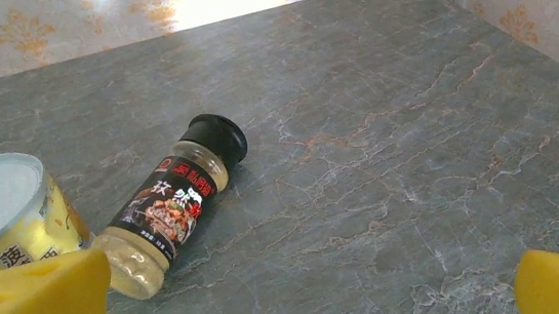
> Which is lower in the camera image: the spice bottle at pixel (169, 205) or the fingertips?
The fingertips
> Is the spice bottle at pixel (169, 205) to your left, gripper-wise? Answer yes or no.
Yes
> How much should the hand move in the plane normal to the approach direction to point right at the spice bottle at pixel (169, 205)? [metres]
Left: 0.073 metres / down: 0.055 metres
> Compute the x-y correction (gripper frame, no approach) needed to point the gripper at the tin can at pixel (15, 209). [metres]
Left: 0.130 metres / down: 0.039 metres
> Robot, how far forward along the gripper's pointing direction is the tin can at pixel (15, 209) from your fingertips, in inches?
About 2.8 inches
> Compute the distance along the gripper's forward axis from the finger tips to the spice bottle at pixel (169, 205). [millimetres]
About 95 millimetres
